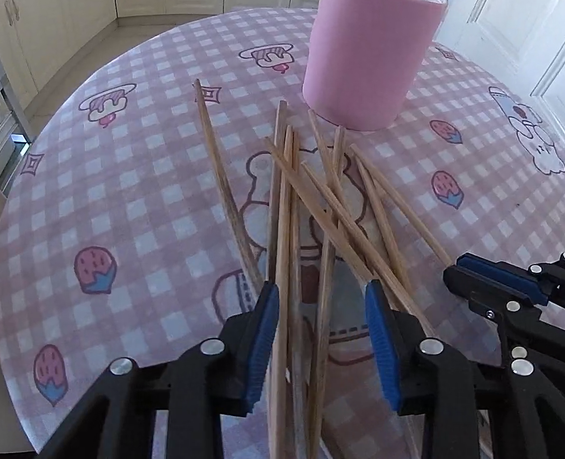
### is point (391, 416) further away than 5 centimeters from cam
(yes/no)
yes

### Guess how far the table at pixel (130, 183) is from the lens. (in cm)
around 17.7 centimeters

### how far away is point (554, 47) from the pink cup at pixel (370, 48)
(in cm)
around 49.3 centimeters

### Say how far the table at pixel (130, 183) is from point (377, 241). (in cm)
around 15.5 centimeters

